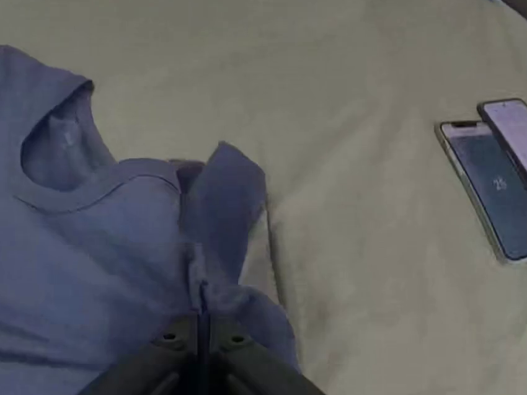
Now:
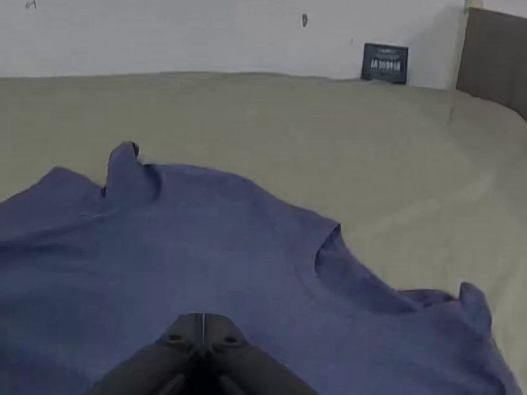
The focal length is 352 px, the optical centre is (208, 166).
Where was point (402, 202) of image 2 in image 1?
[203, 42]
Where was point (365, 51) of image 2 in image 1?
out of view
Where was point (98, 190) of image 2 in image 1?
out of view
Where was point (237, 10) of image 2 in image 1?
out of view
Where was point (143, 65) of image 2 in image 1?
out of view
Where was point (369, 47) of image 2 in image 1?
out of view
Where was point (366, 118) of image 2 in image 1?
out of view
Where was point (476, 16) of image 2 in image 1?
out of view
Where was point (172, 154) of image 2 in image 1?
out of view
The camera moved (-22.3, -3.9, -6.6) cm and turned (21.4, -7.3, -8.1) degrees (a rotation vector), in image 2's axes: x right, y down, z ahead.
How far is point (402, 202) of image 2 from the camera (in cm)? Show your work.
In image 1: (203, 42)
Lens distortion: too large to triangulate
Depth by eye ≈ 45.0 cm
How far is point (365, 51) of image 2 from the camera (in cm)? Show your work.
In image 1: out of view, so can't triangulate
Depth by eye ≈ 111.6 cm
